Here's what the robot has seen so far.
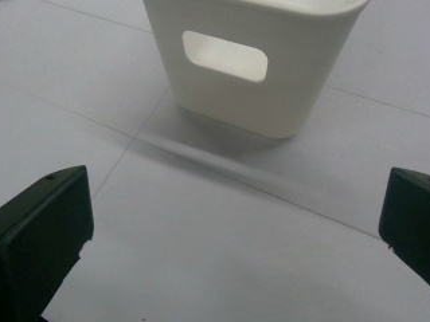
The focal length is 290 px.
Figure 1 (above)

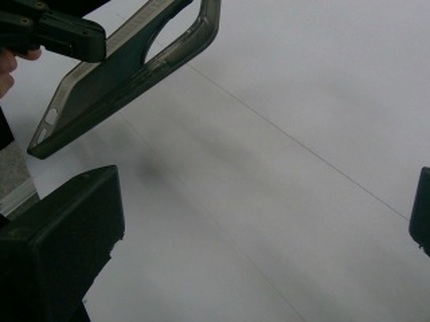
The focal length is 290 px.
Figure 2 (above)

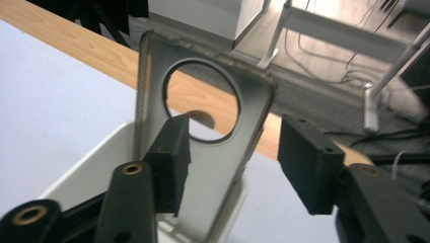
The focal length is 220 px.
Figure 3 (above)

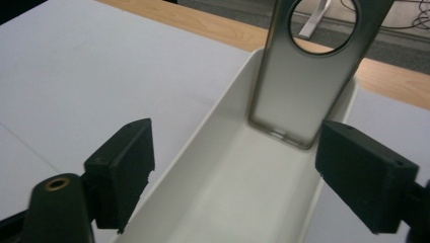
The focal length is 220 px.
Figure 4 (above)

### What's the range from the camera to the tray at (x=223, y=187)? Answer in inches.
approximately 9.2 inches

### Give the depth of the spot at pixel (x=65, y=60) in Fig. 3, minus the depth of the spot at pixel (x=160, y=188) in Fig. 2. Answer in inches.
3.8 inches

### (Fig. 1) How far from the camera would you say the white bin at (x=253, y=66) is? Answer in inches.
approximately 8.4 inches

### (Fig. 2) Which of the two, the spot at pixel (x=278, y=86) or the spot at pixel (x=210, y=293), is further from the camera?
the spot at pixel (x=278, y=86)

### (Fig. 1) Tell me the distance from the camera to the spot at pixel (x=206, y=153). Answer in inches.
approximately 7.3 inches

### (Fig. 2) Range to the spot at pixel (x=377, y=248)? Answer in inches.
approximately 6.8 inches

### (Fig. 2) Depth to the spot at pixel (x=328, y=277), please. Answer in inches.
approximately 6.8 inches

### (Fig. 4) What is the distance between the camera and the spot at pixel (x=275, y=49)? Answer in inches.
approximately 8.2 inches

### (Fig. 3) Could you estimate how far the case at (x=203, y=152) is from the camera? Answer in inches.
approximately 5.8 inches

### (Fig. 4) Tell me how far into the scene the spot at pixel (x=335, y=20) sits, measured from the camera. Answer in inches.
approximately 56.8 inches

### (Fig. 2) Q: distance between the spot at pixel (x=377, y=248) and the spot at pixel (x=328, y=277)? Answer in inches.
approximately 1.4 inches

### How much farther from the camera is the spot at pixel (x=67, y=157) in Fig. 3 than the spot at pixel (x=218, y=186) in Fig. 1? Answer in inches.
2.4 inches

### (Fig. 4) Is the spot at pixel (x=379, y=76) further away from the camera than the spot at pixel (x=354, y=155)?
yes

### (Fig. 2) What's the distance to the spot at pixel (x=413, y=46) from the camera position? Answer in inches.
approximately 9.8 inches

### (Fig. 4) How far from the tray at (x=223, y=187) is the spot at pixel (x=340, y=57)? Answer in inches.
approximately 6.5 inches

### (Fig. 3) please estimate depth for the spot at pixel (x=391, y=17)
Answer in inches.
approximately 95.5 inches

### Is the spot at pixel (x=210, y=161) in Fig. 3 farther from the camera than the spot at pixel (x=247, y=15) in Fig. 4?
no

